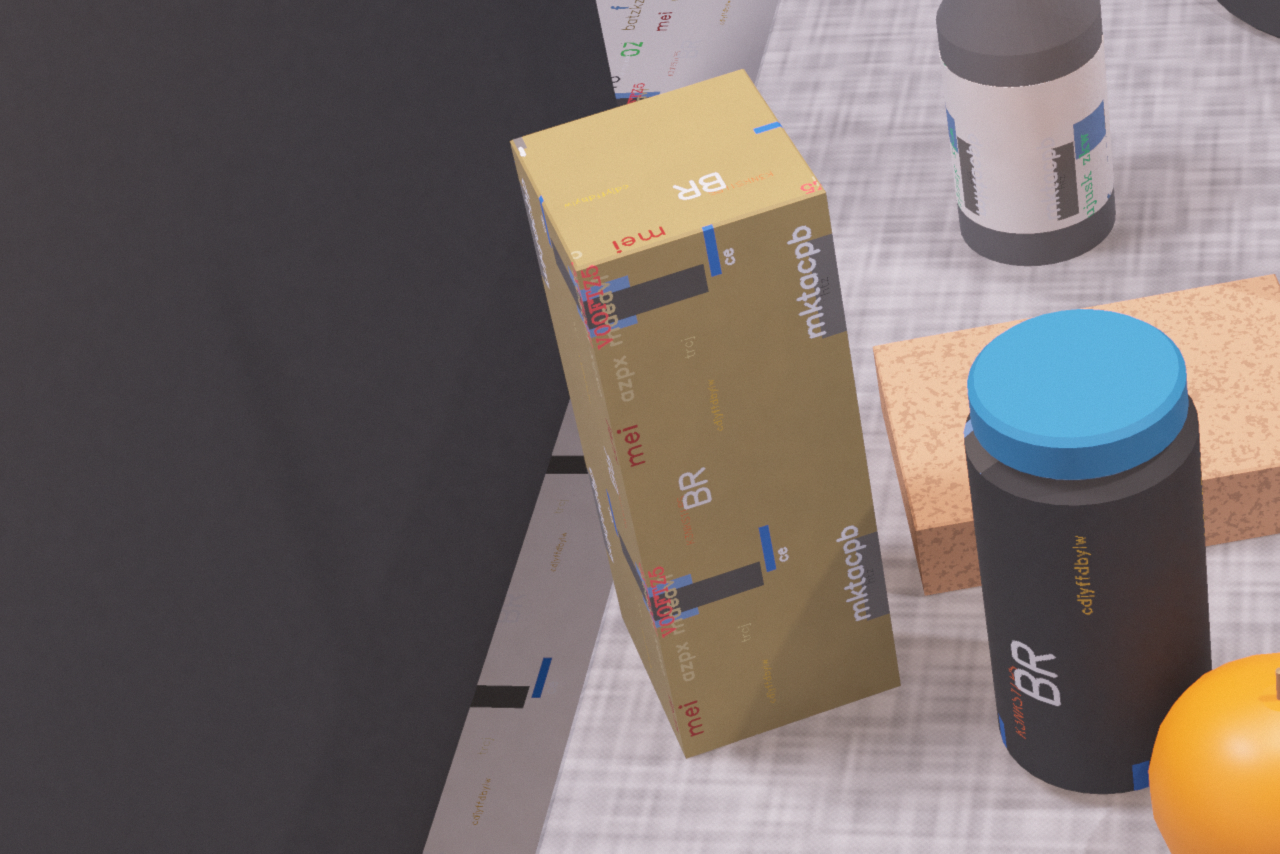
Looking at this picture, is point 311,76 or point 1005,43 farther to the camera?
point 311,76

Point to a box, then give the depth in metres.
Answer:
[714,405], 0.787 metres

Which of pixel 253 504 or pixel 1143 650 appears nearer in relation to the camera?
pixel 1143 650

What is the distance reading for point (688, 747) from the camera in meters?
0.863

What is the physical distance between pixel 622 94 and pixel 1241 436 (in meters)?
1.497

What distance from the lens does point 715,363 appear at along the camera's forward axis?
2.555ft

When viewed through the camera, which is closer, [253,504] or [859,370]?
[859,370]

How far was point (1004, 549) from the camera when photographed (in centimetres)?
77.3

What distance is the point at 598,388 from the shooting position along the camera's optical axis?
78.2 cm

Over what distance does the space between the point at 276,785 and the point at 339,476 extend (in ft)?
0.620

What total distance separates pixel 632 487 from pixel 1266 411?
23.0 cm

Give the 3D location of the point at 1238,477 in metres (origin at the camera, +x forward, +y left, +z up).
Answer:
(0.882, -0.189, -0.016)

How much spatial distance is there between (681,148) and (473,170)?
1.051m

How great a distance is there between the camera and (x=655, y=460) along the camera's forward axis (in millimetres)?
793

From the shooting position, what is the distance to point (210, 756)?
4.607ft

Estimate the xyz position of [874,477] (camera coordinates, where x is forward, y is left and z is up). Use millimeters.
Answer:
(953, -80, -17)

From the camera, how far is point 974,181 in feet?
3.339

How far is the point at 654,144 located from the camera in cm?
78.6
